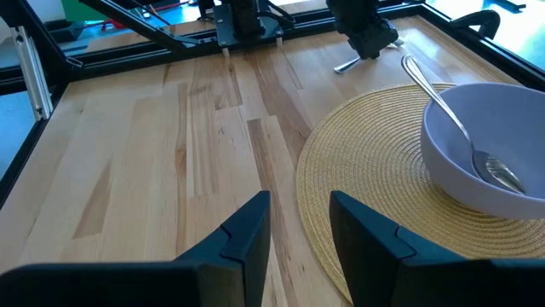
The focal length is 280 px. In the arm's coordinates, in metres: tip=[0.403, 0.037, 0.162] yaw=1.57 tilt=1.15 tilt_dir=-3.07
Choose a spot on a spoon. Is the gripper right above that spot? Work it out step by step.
Spoon: at (443, 107)
Going straight down, the gripper lands: below the picture
Gap right in the picture ≈ 0.141 m
Gap up in the picture ≈ 0.163 m
Picture right, in the arm's axes = (cos(yaw), sin(yaw)) = (cos(1.57), sin(1.57)) = (0.001, 1.000)
Picture up, in the arm's axes = (-sin(yaw), cos(yaw)) = (-1.000, 0.001)
Move = gap right * picture right + gap up * picture up = 0.141 * (0.001, 1.000) + 0.163 * (-1.000, 0.001) = (-0.163, 0.141) m
Goal = tip + move = (0.403, 0.037) + (-0.163, 0.141) = (0.240, 0.178) m
Length of the move = sqrt((-0.163)^2 + 0.141^2) = 0.216 m
Lined up (within 0.02 m)? 0.216 >= 0.02, so no
